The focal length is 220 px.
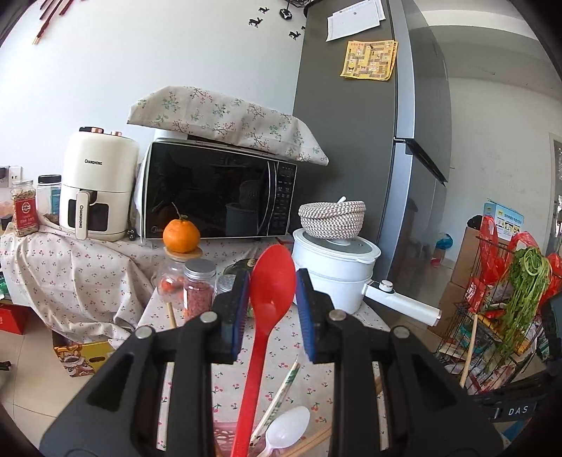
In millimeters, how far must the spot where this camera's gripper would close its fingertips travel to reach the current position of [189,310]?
294

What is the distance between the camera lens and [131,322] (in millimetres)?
464

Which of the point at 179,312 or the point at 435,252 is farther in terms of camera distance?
the point at 435,252

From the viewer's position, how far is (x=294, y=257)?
20.81 inches

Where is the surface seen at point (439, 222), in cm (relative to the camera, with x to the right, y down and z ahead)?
(100.6, 0.8, 100.4)

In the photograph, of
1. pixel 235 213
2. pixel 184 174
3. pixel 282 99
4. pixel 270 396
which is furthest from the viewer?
pixel 282 99

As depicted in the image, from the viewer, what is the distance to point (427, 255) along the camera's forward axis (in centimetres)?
95.2

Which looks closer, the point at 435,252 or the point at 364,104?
the point at 364,104

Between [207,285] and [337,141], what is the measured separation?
0.684 m

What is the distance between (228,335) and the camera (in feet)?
0.238

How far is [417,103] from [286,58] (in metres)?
0.719

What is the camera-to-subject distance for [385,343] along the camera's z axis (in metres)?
0.065

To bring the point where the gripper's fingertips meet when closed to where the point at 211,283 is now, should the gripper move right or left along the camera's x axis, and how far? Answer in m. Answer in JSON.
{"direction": "left", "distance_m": 0.104}

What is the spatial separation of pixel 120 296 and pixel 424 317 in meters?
0.747

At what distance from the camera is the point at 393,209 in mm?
584

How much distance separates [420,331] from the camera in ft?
2.759

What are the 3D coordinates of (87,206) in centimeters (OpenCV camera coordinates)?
(-42.7, -3.4, 36.6)

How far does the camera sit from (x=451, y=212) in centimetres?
202.6

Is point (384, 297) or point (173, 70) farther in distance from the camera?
point (173, 70)

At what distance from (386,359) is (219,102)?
0.570 metres

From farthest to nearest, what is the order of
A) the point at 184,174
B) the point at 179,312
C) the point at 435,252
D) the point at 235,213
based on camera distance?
the point at 435,252 → the point at 235,213 → the point at 184,174 → the point at 179,312

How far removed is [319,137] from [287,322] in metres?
0.703

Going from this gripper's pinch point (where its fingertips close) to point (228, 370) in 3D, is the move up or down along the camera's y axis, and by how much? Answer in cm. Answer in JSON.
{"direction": "down", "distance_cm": 21.5}

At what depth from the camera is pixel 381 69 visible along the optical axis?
55.4 centimetres

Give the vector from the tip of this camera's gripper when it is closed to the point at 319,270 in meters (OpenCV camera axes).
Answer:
(0.106, 0.075, 0.332)

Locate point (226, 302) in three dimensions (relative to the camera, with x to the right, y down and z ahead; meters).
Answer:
(-0.020, 0.036, 0.090)

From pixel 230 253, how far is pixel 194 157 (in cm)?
31.3
